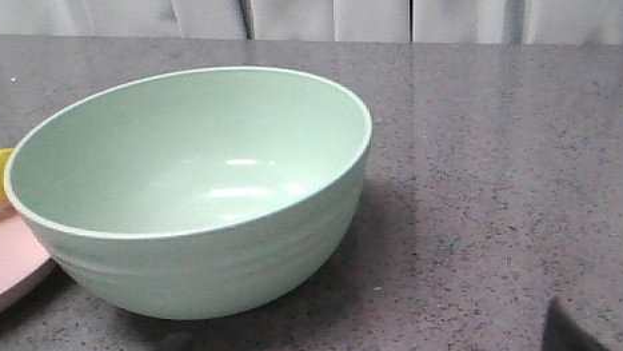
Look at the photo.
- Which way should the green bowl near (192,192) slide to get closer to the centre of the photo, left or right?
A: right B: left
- A
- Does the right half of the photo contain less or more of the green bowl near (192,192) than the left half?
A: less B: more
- A
